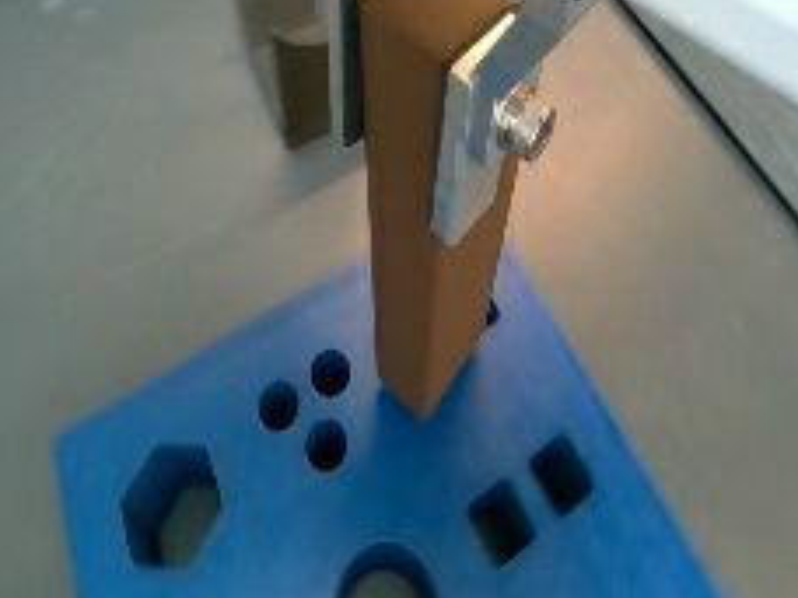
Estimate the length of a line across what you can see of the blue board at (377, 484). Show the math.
Actual size ~ 25.9 cm
Edges: (61, 484), (649, 484)
Size in the image = 649 - 61 = 588 px
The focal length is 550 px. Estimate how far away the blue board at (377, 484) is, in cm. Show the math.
Depth = focal length * actual size / size in the image = 550 * 25.9 / 588 = 24.2 cm
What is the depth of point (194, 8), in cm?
44.2
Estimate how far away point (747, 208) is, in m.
0.367
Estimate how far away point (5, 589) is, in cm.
26.6
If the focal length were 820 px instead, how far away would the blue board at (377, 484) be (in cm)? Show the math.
Depth = focal length * actual size / size in the image = 820 * 25.9 / 588 = 36.1 cm
